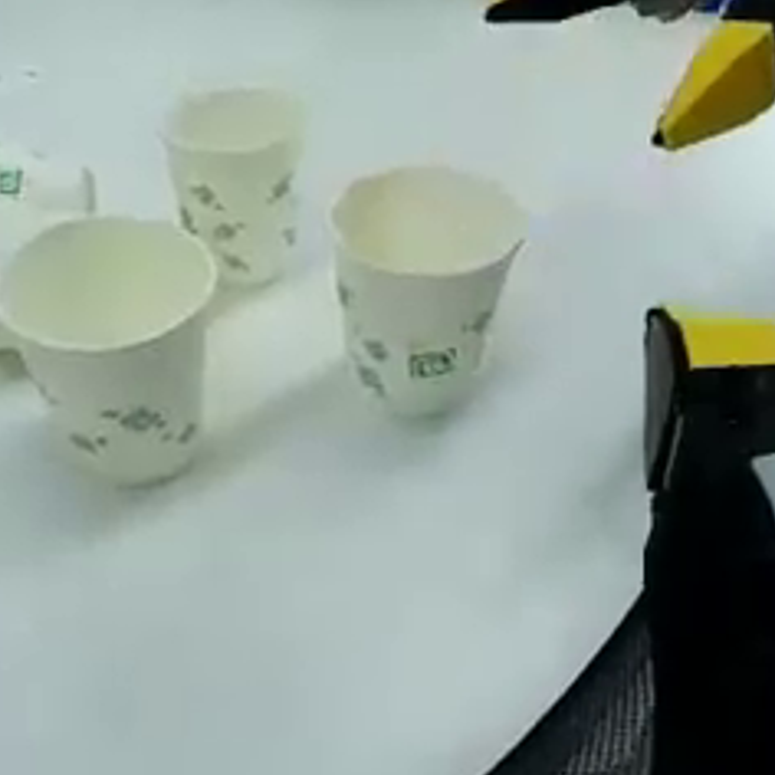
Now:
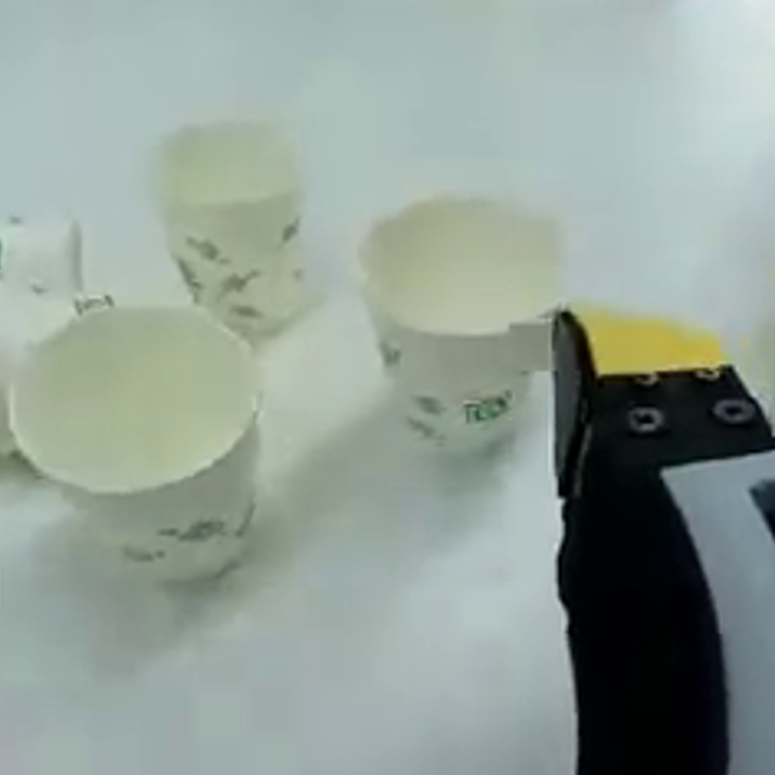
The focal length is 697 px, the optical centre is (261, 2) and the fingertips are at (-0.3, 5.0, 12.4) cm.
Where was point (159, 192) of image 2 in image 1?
[168, 136]
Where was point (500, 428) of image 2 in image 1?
[448, 387]
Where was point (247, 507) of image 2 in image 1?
[192, 415]
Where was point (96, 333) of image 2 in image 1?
[83, 233]
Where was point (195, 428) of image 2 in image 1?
[149, 308]
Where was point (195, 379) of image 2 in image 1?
[158, 271]
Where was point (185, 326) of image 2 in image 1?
[160, 232]
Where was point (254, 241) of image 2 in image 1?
[247, 192]
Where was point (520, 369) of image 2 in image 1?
[463, 323]
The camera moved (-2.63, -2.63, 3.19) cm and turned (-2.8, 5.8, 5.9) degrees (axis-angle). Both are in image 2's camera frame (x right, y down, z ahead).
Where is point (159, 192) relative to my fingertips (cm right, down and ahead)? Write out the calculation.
In image 1: (168, 136)
Lens distortion: small
Corrected for the turn = (168, 136) rotated by (2.8, -5.8, -5.9) degrees = (109, 116)
Shift in y = 116 - 192 = -76 px
Pixels from centre = 116 - 2 = 114 px
Depth = (focal length * move down - pixels from centre * move ahead) / shift = (697 * (-2.63) - 114 * 3.19) / (-76) = (-1833.11 - 363.66) / (-76) = -2196.77 / (-76) = 28.9 cm
Right of the camera ~ -4.4 cm
Down from the camera ~ 8.1 cm
Offset = (right, down, depth) - fingertips = (-4.4, 8.1, 28.9) - (-0.3, 5.0, 12.4) = (-4.1, 3.1, 16.5) cm
Is that point where the fingertips would close? no
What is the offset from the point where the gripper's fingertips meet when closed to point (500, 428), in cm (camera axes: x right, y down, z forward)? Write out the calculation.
In image 1: (448, 387)
Lens distortion: too large to triangulate
Depth ~ 20.7 cm
Right of the camera ~ 8.7 cm
Down from the camera ~ 15.4 cm
Offset = (right, down, depth) - fingertips = (8.7, 15.4, 20.7) - (-0.3, 5.0, 12.4) = (9.0, 10.4, 8.3) cm
Is that point where the fingertips would close? no
